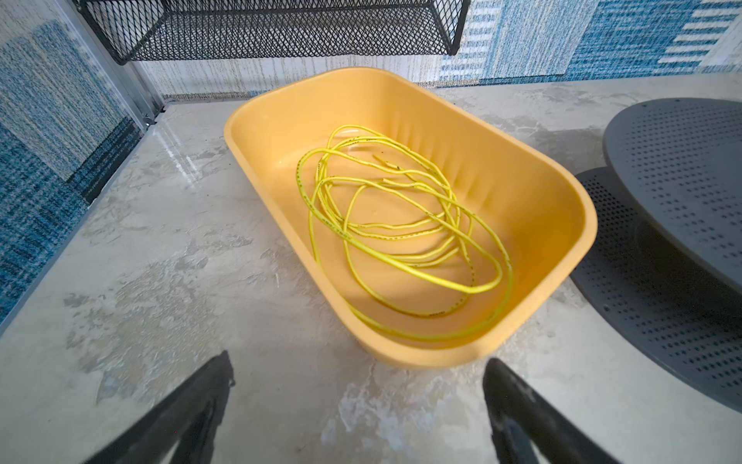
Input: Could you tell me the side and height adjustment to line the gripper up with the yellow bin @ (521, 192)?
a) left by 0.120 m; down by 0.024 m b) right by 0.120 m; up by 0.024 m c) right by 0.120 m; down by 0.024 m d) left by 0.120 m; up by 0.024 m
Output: b) right by 0.120 m; up by 0.024 m
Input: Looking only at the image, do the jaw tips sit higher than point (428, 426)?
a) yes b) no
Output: a) yes
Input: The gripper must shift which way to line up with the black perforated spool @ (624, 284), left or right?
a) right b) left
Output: a) right
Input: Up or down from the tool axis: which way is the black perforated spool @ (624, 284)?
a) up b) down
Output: b) down
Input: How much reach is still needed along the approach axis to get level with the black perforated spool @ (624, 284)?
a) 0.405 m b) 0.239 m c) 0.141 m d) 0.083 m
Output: d) 0.083 m
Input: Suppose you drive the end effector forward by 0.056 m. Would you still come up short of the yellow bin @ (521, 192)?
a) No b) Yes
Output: b) Yes
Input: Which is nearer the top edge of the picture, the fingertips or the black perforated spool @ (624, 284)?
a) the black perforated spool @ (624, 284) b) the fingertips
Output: a) the black perforated spool @ (624, 284)
